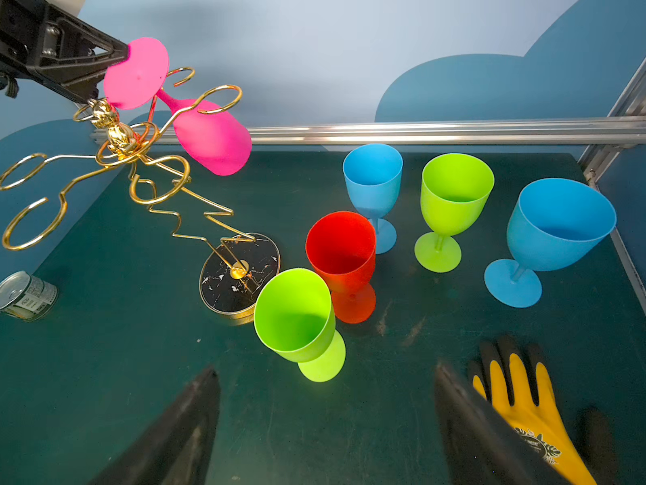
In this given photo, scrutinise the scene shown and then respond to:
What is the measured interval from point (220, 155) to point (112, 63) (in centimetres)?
14.0

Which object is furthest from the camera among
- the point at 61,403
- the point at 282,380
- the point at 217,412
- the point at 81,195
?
the point at 81,195

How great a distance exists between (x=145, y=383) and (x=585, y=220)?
0.638 meters

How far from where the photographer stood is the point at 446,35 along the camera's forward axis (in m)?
0.442

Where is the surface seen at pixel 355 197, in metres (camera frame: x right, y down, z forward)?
(0.047, -0.063, 0.396)

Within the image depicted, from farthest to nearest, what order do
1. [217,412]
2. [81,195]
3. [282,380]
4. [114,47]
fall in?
[81,195] → [282,380] → [114,47] → [217,412]

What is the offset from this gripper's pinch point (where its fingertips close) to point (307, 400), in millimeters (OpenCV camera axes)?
(-20, 160, 295)

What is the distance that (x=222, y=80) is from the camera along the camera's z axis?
1.938 ft

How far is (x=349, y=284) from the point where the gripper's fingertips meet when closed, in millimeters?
225

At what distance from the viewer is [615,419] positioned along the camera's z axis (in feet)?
1.063

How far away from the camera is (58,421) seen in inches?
17.39

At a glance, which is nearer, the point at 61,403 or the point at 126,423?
the point at 126,423

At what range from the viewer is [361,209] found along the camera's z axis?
0.410 meters

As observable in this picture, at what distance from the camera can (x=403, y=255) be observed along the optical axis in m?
0.481

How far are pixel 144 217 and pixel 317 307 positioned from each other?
54.6cm

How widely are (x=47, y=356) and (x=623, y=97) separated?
1.104 meters

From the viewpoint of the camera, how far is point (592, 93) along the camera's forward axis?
469 mm

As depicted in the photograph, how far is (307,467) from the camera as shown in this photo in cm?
35.5

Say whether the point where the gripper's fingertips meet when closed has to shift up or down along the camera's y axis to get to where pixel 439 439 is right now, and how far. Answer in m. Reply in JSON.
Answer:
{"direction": "down", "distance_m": 0.177}

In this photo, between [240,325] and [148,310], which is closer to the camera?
[240,325]

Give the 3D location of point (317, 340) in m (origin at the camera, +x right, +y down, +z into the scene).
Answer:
(-0.005, 0.088, 0.273)

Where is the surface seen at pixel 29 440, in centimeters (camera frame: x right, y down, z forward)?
(-44.9, 28.3, 43.5)

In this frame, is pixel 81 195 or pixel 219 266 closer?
pixel 219 266

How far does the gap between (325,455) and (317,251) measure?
0.238 meters

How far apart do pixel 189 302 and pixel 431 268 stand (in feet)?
1.428

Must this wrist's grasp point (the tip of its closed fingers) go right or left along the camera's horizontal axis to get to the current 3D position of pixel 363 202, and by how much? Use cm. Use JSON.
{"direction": "right", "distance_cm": 6.1}

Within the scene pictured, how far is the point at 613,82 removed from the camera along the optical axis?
449mm
